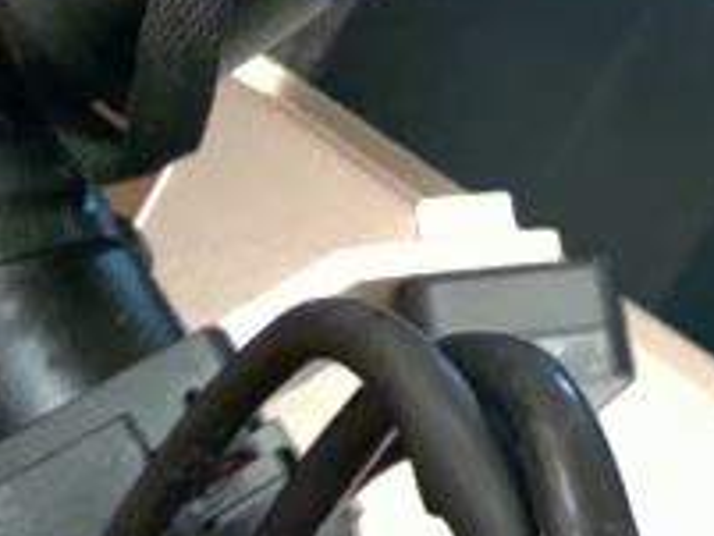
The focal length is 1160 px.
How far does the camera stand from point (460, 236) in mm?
217

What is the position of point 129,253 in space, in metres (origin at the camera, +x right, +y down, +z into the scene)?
(-0.040, -0.003, 0.225)

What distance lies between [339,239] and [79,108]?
0.789 metres

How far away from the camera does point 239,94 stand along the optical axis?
1149 mm

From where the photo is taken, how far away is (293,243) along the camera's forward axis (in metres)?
1.050

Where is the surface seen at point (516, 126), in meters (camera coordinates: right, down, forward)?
(0.186, -0.164, 1.321)

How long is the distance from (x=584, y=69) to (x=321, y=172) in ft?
1.482

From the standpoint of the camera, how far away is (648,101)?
1.441m

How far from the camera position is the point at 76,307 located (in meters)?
0.208

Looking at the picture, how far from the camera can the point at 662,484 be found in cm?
75.5

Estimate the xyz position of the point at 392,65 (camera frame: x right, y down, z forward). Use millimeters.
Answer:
(40, -206, 1191)

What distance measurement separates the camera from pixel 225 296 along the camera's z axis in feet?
3.579

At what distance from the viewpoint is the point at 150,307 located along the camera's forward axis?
0.718ft

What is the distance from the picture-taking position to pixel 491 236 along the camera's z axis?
21.7cm
